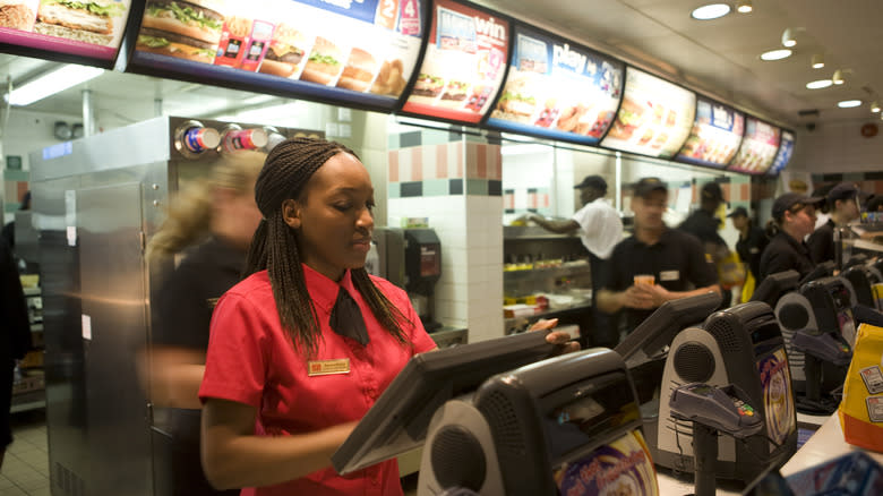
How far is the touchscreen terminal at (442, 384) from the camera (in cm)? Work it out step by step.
Edges: (335, 471), (538, 332)
Actual size ≈ 36.9 cm
Size in the image = sqrt((538 - 335)^2 + (471 - 332)^2) = 246 px
Focal length ≈ 620 px
Distance from the camera = focal length * actual size / size in the image = 620 * 36.9 / 246 = 93.0 cm
